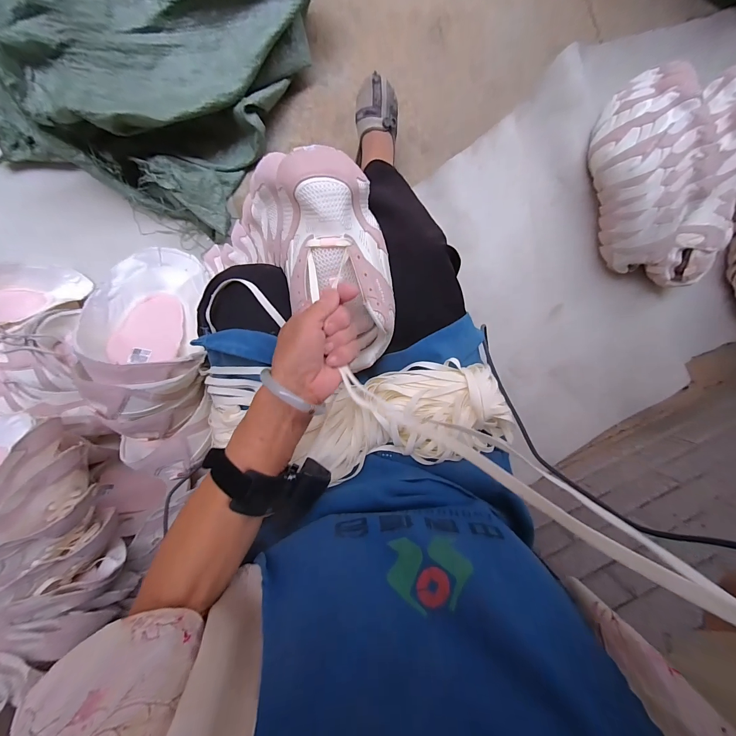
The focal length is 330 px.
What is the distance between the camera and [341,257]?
33.9 cm

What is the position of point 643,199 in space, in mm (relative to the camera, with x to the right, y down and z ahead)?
(562, -343, 667)

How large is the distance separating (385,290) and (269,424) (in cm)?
19.4

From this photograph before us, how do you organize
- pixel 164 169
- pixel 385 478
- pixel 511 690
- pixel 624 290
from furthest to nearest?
1. pixel 624 290
2. pixel 164 169
3. pixel 385 478
4. pixel 511 690

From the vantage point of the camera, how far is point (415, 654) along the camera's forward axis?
19.4cm

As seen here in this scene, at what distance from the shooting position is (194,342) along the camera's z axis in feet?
1.035

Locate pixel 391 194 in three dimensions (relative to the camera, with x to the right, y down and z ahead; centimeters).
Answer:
(3.9, -28.5, 53.7)

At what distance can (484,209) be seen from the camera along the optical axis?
2.575ft

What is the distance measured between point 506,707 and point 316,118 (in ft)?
3.093

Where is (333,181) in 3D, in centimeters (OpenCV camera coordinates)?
(-3.4, -18.2, 31.9)

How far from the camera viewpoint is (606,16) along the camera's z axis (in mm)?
797

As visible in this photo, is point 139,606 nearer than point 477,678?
No

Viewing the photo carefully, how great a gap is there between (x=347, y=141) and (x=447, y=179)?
0.242 m

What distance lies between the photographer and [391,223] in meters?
0.429

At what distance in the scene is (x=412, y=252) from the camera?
0.419 metres

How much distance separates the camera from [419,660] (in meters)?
0.191

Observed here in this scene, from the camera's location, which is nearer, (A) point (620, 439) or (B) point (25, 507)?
(B) point (25, 507)

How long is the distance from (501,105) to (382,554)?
3.152 feet

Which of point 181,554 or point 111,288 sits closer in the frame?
point 181,554

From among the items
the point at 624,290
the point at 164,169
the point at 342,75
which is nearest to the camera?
the point at 164,169

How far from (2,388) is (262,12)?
0.827 m

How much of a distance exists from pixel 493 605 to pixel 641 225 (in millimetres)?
805

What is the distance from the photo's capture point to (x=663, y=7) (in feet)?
2.599
